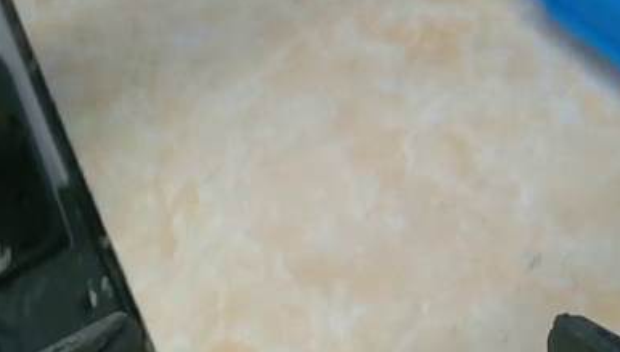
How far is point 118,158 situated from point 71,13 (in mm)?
164

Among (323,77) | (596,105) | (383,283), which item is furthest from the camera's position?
(323,77)

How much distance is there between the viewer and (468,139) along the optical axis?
352mm

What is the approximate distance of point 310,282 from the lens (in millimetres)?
325

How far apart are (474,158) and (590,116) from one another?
0.062 meters

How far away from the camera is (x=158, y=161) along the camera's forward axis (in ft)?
1.326

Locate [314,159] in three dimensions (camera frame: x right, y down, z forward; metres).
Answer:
(0.003, -0.008, 0.373)

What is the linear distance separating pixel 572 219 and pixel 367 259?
0.096 metres

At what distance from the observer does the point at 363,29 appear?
426mm

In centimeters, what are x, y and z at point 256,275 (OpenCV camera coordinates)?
(-2.5, 4.8, 33.7)

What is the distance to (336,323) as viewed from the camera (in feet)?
1.010

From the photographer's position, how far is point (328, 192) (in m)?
0.356

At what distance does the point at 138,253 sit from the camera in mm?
366

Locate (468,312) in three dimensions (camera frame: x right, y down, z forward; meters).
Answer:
(0.069, 0.059, 0.293)

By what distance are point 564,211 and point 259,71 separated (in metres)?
0.203

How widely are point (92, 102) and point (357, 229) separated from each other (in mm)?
210

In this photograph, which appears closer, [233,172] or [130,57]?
[233,172]

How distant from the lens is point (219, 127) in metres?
0.408

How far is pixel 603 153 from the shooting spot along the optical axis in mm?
324

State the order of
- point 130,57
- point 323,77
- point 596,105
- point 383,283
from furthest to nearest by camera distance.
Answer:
point 130,57, point 323,77, point 596,105, point 383,283

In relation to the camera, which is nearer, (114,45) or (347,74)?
(347,74)

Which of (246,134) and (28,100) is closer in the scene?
(246,134)

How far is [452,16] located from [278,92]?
11.2 centimetres
